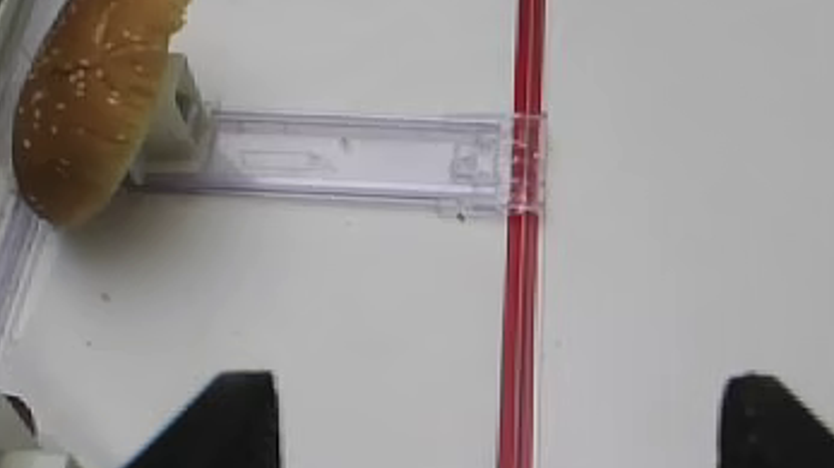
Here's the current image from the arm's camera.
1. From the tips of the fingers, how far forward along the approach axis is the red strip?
0.218 meters
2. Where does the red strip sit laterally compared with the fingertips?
0.007 meters right
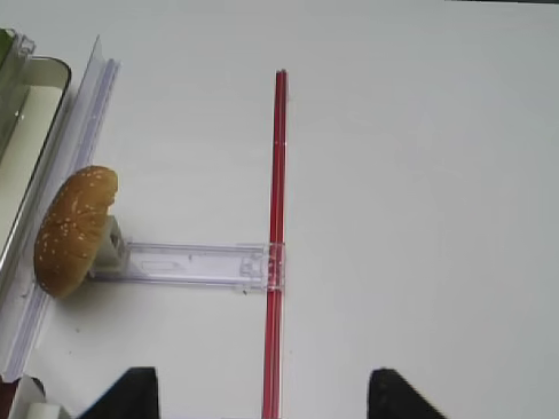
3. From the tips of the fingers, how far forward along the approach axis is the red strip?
0.211 meters
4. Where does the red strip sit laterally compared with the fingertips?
0.007 meters right
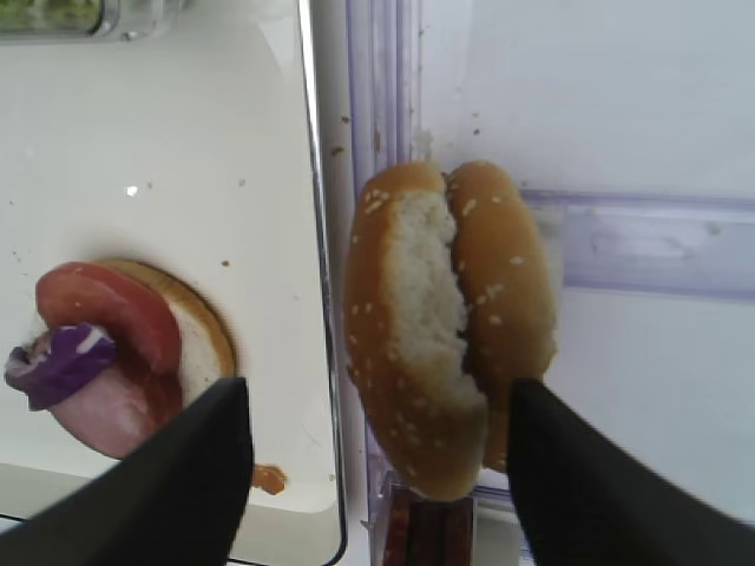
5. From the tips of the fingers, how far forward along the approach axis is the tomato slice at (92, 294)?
0.097 meters
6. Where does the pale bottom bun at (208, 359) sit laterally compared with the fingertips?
0.068 meters left
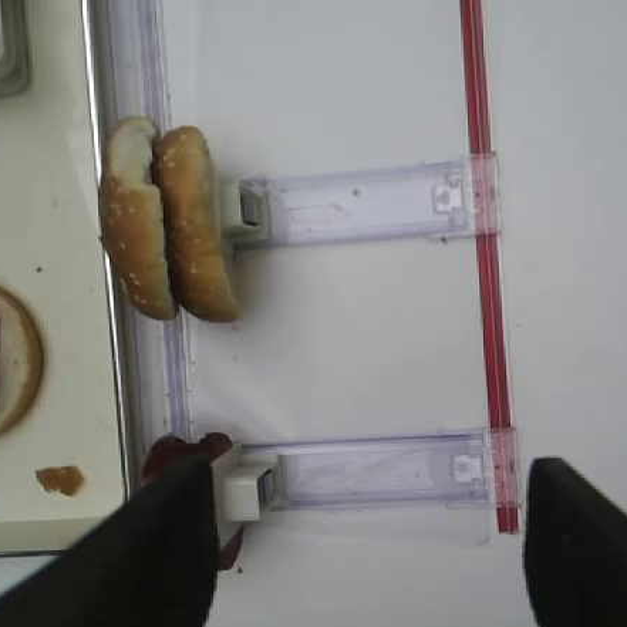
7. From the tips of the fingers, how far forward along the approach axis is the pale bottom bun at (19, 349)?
0.226 meters
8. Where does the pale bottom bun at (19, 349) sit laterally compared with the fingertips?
0.177 meters left
